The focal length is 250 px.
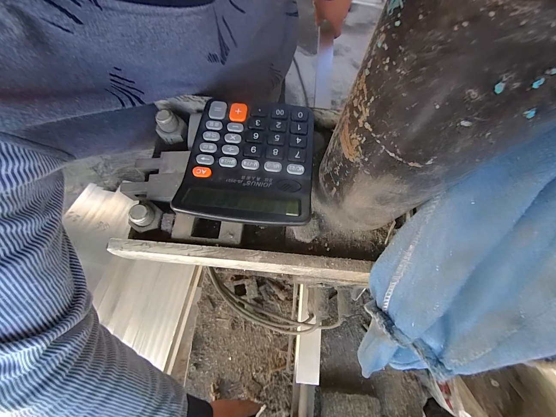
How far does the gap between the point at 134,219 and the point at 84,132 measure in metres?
0.082

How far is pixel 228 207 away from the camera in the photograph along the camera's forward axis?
0.208m

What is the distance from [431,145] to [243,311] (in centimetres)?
34.5

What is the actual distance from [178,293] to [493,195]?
3.246 feet

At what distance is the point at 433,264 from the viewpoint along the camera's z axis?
0.174m

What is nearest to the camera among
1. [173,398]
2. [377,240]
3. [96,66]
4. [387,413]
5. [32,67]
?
[32,67]

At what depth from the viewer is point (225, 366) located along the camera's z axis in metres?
0.492

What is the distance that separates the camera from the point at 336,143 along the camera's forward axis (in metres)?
0.175

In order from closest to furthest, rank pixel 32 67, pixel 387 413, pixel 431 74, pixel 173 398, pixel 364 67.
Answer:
pixel 431 74 < pixel 364 67 < pixel 32 67 < pixel 173 398 < pixel 387 413

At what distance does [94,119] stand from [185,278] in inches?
33.50

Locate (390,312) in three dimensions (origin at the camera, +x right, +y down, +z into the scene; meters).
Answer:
(0.090, 0.083, 0.197)

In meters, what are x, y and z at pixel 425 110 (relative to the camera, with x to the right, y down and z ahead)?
(0.058, -0.038, 0.097)

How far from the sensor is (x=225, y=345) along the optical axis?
504mm

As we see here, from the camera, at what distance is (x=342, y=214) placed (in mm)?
223

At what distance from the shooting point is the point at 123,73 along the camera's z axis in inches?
8.44

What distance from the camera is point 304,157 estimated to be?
0.241 metres

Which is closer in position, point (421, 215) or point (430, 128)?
point (430, 128)

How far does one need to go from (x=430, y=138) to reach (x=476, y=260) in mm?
104

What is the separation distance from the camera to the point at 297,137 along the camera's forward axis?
24.9 centimetres

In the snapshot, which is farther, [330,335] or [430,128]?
[330,335]

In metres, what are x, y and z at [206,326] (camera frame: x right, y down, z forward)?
(-0.147, 0.244, 0.513)

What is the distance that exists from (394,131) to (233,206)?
0.136 meters

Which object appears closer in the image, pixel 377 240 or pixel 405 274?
pixel 405 274
